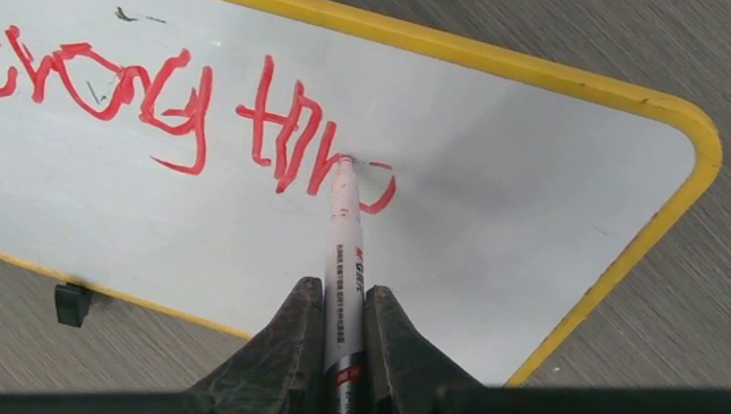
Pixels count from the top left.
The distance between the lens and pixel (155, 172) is 0.217 m.
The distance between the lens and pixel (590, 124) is 0.151 m.
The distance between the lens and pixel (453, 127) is 0.162 m.
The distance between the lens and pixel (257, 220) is 0.224 m.
